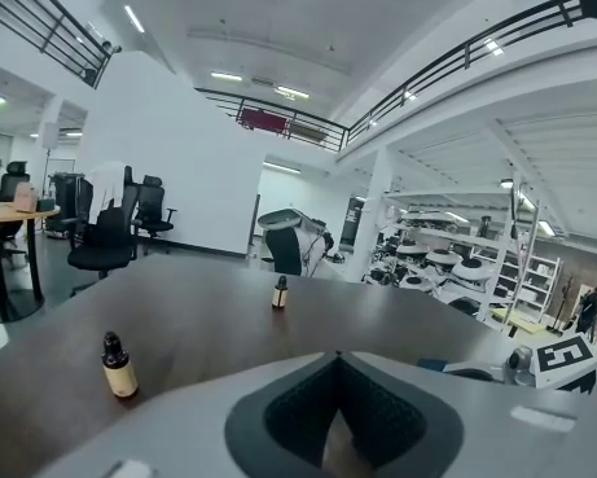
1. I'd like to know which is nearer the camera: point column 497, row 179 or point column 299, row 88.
Point column 497, row 179, I think.
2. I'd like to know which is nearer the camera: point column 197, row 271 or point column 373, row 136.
Point column 197, row 271, I think.
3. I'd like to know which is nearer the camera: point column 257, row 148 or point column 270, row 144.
Point column 257, row 148, I think.
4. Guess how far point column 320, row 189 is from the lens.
Depth: 6.11 metres.
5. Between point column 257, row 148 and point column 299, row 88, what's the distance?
Straight line: 5.27 metres.
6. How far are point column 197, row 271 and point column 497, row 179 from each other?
I get 4.56 metres.
